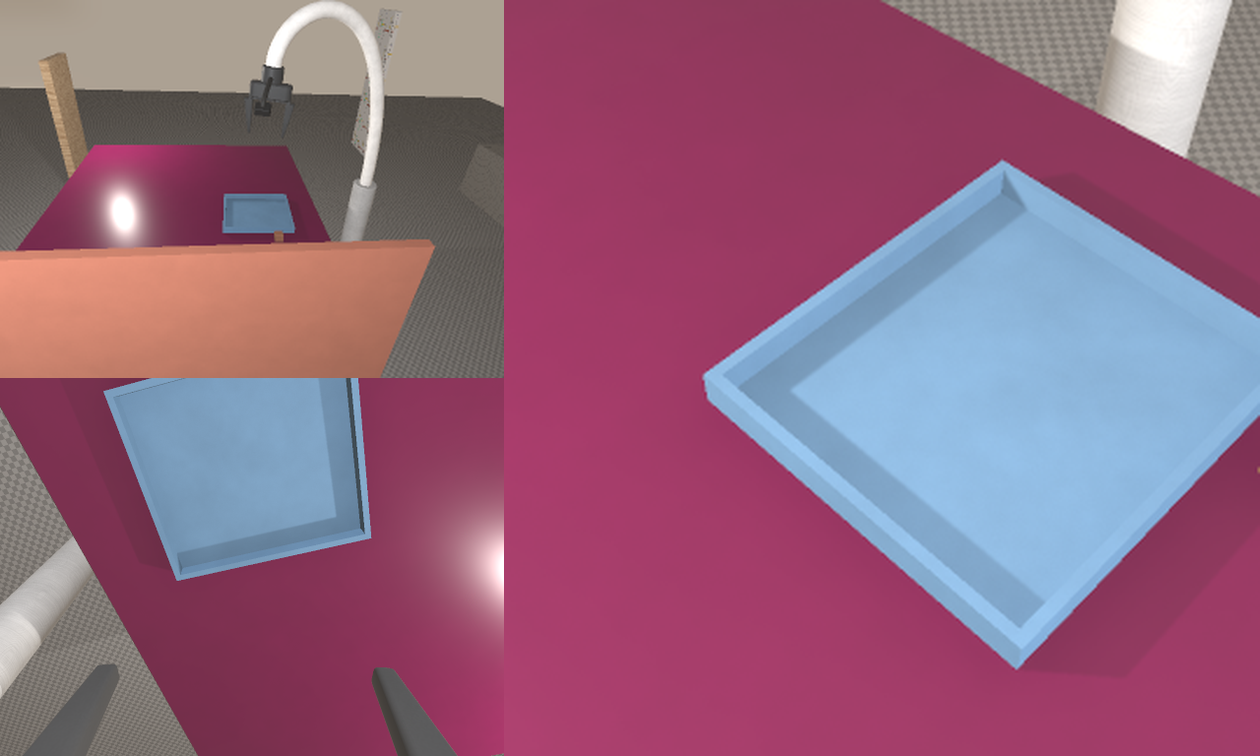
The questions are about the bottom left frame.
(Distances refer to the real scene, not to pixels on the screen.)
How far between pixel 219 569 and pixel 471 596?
326 millimetres

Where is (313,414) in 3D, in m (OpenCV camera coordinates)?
(0.060, -0.150, 0.352)

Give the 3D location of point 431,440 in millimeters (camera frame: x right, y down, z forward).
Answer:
(185, -131, 369)

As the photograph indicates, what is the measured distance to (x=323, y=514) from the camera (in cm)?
40.1

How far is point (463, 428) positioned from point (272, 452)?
19.6 cm

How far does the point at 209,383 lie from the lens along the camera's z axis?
33.7 centimetres

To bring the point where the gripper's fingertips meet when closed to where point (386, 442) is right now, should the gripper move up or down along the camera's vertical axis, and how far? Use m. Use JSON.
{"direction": "up", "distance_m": 0.168}

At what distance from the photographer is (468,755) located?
61.7 centimetres

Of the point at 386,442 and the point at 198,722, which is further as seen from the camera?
the point at 198,722

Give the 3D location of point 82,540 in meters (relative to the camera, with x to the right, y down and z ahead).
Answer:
(-0.194, -0.031, 0.411)

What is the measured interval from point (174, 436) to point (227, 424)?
0.179ft

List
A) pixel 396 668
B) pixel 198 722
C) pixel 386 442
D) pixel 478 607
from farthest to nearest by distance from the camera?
pixel 198 722 → pixel 396 668 → pixel 478 607 → pixel 386 442

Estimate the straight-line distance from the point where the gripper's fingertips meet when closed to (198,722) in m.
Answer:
0.480

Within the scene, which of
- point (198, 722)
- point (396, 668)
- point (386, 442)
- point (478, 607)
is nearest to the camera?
point (386, 442)

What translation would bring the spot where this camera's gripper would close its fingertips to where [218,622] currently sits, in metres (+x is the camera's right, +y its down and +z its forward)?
(-0.041, 0.034, 0.339)

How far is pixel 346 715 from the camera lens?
56.2cm

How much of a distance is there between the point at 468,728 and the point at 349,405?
1.793 feet

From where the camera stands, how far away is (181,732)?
1728mm

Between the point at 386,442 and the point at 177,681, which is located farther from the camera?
the point at 177,681

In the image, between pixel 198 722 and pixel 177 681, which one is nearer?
pixel 177 681

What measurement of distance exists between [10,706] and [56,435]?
1.717 m

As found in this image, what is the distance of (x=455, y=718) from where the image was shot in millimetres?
571

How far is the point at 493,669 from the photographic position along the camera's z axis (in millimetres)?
524

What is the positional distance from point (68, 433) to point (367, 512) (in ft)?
1.040

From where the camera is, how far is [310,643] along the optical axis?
0.492 metres

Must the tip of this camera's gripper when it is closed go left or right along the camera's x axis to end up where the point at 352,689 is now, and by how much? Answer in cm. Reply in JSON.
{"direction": "right", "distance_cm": 15.2}

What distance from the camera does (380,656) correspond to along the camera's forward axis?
0.506 m
